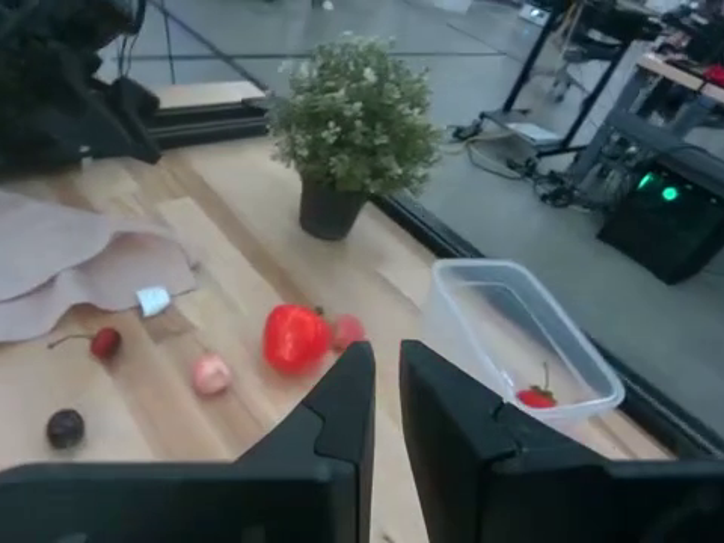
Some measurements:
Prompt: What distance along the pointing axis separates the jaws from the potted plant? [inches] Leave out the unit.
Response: 14.6

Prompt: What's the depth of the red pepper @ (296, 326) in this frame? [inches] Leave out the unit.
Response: 15.9

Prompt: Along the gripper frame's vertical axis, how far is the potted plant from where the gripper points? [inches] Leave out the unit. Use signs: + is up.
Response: +0.9

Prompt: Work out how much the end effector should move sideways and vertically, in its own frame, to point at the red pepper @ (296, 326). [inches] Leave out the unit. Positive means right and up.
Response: [-1.8, -5.0]

